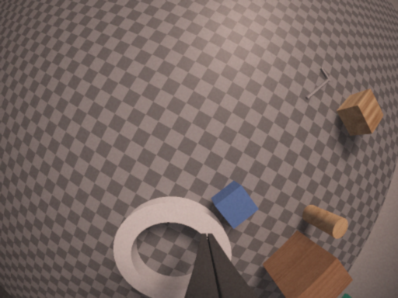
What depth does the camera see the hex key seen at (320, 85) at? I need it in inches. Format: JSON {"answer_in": 7.7}
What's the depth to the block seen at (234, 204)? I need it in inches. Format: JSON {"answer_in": 6.4}
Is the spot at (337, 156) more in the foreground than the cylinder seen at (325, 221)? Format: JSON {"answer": false}
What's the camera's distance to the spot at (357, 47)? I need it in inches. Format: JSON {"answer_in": 8.1}
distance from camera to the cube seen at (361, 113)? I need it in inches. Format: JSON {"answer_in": 6.5}
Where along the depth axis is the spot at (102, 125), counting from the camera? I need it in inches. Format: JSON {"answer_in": 7.2}
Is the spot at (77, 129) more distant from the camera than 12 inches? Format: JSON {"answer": false}
